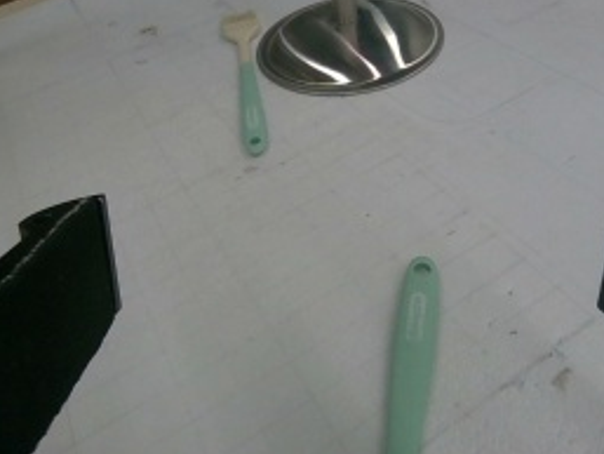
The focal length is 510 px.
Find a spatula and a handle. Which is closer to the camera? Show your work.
Spatula: pixel (238, 27), depth ≈ 44.5 cm
Handle: pixel (414, 335), depth ≈ 21.8 cm
Compare the depths: 21.8 < 44.5
Answer: handle
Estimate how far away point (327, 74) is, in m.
0.369
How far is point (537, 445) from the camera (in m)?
0.185
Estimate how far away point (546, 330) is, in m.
0.215
